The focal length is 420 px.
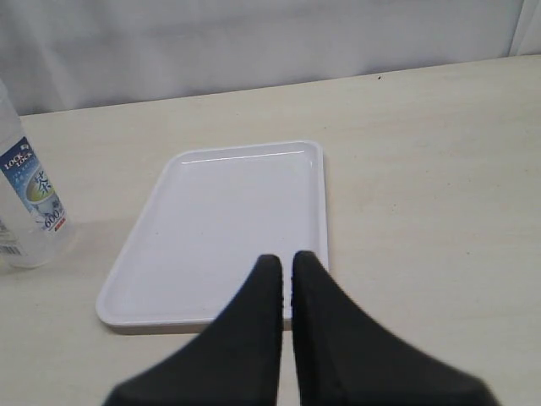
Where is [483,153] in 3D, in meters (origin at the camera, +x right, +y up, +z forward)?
(0.240, 0.037, 0.472)

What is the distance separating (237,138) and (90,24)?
12.17 inches

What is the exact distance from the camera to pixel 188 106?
0.694m

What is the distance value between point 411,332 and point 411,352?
0.264m

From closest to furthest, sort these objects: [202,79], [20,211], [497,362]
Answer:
[497,362] → [20,211] → [202,79]

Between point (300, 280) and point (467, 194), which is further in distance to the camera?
point (467, 194)

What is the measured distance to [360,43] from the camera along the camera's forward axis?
67.1 cm

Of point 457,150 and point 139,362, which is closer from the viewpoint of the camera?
point 139,362

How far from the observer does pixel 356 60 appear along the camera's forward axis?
0.689 metres

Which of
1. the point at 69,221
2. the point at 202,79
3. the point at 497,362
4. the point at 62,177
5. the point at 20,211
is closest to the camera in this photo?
the point at 497,362

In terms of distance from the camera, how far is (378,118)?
0.573 m

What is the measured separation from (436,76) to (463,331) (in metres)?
0.468

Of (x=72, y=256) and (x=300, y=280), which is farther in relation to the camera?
(x=72, y=256)

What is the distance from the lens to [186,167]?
53.1 centimetres

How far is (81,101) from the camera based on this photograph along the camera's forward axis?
0.747 meters

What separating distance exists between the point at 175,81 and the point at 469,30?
0.481 m

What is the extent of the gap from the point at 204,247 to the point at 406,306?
7.53 inches

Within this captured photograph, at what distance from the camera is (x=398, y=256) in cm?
36.4

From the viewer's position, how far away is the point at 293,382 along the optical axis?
0.288 meters

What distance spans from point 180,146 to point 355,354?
21.40 inches

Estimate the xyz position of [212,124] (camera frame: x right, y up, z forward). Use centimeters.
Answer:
(-8.6, 9.3, 62.8)

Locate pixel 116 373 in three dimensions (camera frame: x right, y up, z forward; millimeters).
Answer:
(-113, -138, 310)

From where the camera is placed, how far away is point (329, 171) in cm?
48.5
